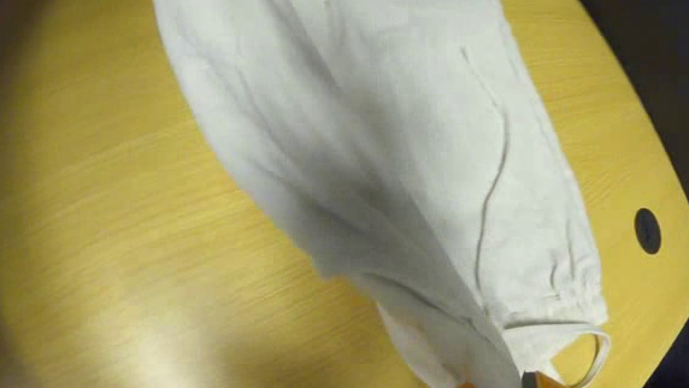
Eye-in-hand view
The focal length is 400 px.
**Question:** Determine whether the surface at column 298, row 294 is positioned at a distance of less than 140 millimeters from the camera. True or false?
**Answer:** false

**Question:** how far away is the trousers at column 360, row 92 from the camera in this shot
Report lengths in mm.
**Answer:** 256 millimeters

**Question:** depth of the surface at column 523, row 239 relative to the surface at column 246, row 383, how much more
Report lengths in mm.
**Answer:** 79 millimeters

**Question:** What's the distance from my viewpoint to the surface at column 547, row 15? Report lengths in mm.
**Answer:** 368 millimeters

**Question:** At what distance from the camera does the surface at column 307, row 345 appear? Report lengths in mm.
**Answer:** 197 millimeters

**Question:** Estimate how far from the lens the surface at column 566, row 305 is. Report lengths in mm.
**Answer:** 243 millimeters

